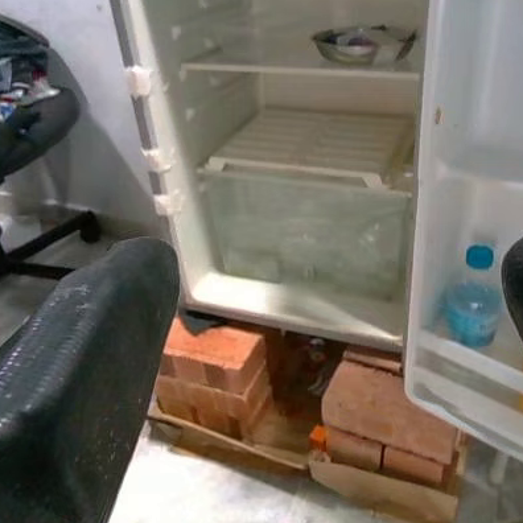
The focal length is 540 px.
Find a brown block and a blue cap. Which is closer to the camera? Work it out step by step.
Brown block: pixel (367, 404), depth ~ 80.7 cm
Blue cap: pixel (480, 254), depth ~ 58.0 cm
Compare the depths: 58.0 < 80.7
Closer: blue cap
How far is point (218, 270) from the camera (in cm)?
98.4
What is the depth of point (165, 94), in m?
0.784
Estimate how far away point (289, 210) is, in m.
0.880
